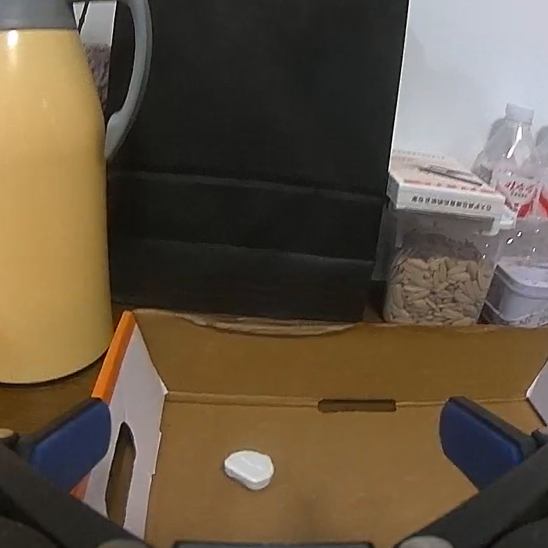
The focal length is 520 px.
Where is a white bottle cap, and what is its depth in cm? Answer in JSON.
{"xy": [246, 466], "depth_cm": 28.6}
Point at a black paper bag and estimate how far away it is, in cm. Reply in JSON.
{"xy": [246, 179], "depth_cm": 44.8}
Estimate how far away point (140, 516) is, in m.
0.24
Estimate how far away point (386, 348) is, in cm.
34.9
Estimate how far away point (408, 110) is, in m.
0.53
